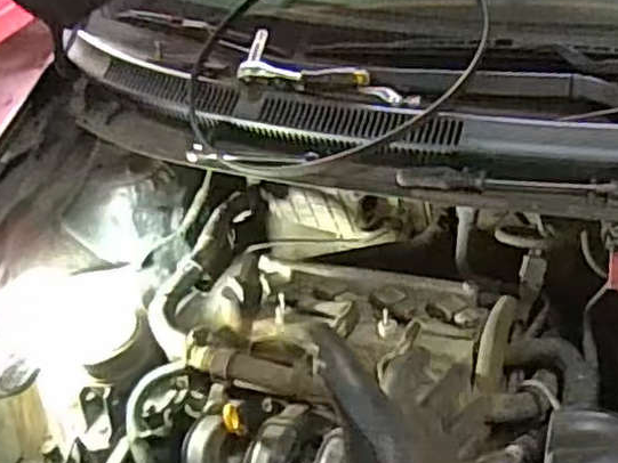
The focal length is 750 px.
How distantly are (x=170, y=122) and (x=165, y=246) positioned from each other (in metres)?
0.190

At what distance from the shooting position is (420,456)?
420mm

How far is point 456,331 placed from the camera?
0.931 m

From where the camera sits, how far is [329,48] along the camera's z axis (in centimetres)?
104.0

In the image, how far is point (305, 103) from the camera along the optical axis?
0.953 meters

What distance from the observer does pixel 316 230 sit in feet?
4.368

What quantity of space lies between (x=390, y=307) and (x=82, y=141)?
537 millimetres

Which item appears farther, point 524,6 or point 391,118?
point 524,6

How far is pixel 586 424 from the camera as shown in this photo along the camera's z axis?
70.6 centimetres

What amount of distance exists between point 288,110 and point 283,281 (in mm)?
248

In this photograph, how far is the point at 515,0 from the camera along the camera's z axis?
121.9 cm

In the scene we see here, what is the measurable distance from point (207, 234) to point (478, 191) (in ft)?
1.461

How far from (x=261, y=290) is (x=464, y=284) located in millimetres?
280

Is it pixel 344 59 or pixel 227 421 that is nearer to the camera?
pixel 227 421

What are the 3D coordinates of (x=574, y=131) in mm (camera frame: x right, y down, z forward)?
(302, -115, 821)

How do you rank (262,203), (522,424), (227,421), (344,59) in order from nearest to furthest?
(522,424) → (227,421) → (344,59) → (262,203)

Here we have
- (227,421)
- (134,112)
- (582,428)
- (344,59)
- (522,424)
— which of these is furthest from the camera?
(134,112)

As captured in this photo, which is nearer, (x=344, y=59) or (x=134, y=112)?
(x=344, y=59)

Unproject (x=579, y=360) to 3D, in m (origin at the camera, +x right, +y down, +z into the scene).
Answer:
(0.323, 0.156, 0.861)

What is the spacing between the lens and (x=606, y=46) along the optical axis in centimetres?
85.2

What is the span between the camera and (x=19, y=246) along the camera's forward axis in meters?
1.180

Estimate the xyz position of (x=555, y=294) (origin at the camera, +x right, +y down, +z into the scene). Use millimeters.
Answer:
(388, 101, 1139)

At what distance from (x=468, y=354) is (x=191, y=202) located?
20.08 inches
